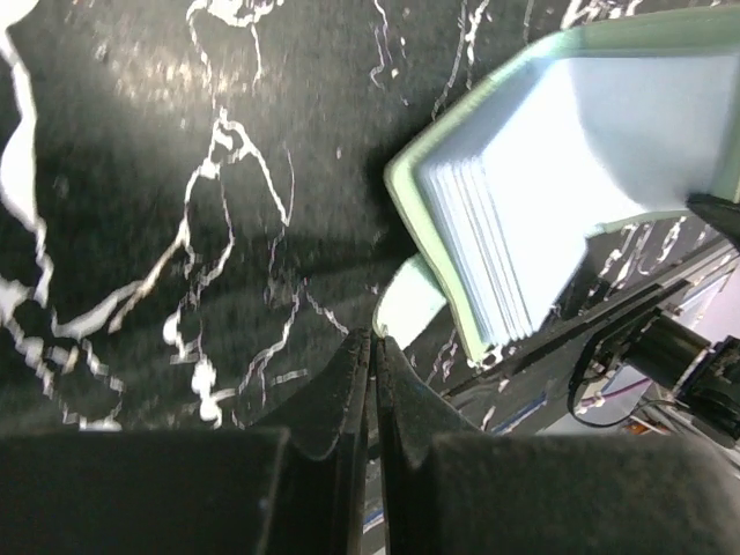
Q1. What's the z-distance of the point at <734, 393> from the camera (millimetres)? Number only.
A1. 411

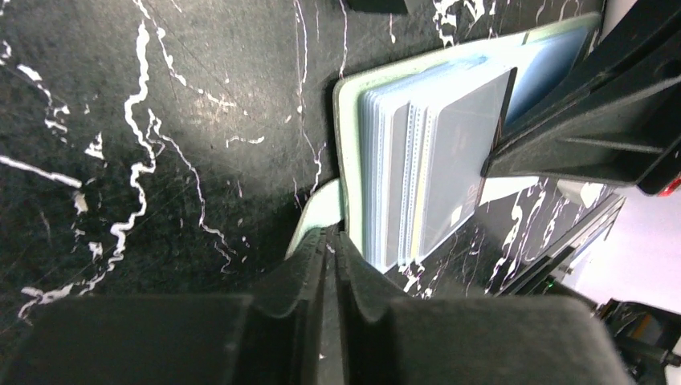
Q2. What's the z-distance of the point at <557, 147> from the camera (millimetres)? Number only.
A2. 174

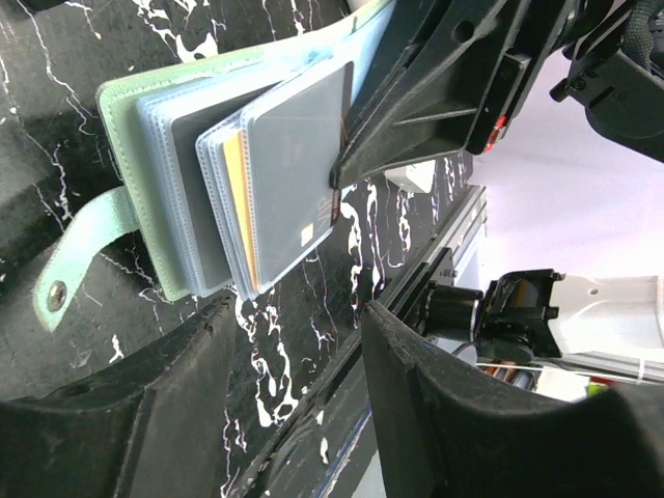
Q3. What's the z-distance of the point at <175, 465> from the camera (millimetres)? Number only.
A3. 81

